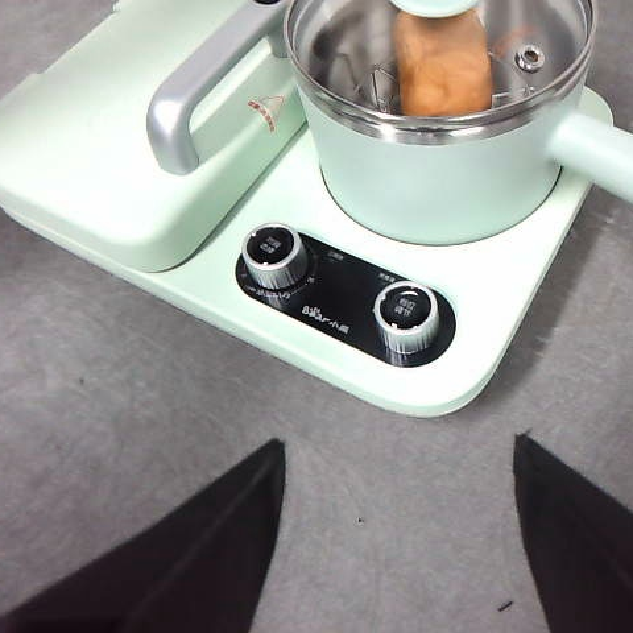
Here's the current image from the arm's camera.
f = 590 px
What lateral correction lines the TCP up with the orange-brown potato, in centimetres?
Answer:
Roughly 2.3 centimeters right for the orange-brown potato.
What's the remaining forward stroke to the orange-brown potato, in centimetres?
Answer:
About 22.5 centimeters.
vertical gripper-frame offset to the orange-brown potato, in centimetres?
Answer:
You need 8.7 centimeters up.
